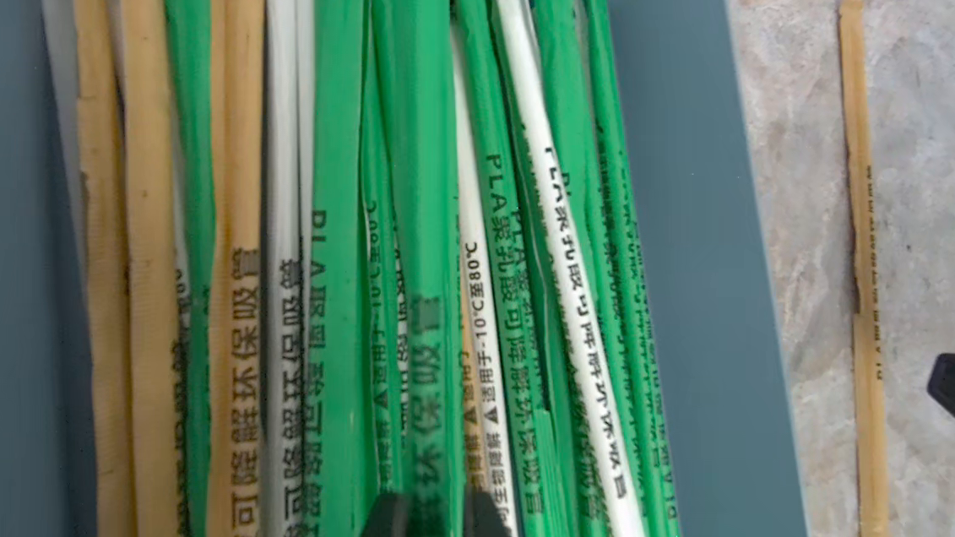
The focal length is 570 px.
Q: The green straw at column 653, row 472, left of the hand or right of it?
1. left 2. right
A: 2. right
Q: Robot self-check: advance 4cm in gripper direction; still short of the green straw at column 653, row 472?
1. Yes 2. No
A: 1. Yes
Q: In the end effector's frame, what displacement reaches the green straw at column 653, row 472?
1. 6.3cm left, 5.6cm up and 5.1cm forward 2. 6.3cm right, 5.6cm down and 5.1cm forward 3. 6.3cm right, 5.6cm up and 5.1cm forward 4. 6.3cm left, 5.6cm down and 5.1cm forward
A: 2. 6.3cm right, 5.6cm down and 5.1cm forward
